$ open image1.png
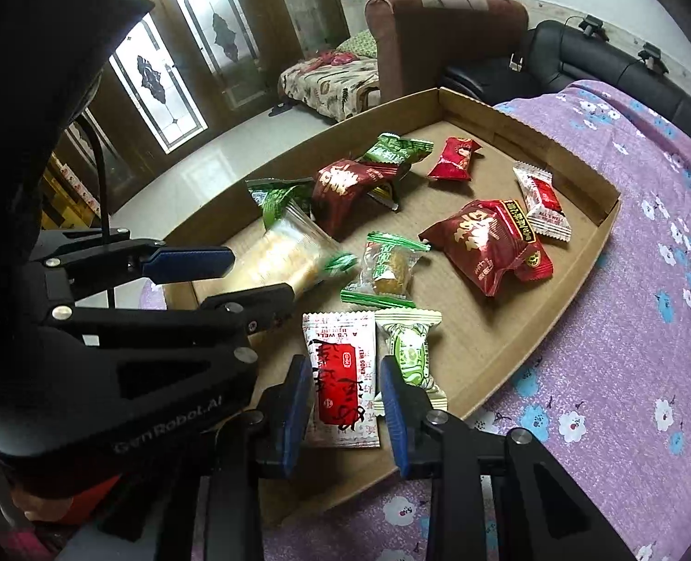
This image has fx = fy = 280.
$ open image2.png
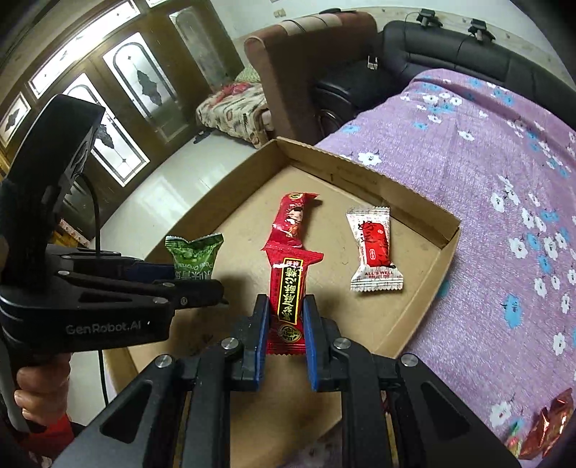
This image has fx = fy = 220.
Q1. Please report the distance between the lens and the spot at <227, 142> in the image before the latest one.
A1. around 2.235 metres

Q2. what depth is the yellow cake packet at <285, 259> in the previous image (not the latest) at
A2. around 0.156 metres

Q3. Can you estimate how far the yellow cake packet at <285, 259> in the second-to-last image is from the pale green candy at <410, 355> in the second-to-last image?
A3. around 0.084 metres

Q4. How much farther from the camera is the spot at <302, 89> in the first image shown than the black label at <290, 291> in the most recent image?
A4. 1.705 metres

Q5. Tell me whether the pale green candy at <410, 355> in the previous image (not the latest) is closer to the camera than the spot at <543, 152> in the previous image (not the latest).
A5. yes

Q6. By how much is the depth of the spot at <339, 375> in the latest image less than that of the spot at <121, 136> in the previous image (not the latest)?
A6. 1.784 metres

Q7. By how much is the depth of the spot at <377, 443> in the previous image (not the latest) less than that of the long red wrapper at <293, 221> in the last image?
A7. 0.064 metres

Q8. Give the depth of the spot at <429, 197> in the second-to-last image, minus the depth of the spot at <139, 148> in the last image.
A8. -1.976 metres

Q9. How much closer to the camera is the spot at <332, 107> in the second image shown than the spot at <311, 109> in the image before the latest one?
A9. 1.146 metres

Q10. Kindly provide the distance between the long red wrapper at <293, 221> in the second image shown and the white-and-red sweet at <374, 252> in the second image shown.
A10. around 0.072 metres

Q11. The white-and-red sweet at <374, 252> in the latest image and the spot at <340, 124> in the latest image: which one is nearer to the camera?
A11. the white-and-red sweet at <374, 252> in the latest image

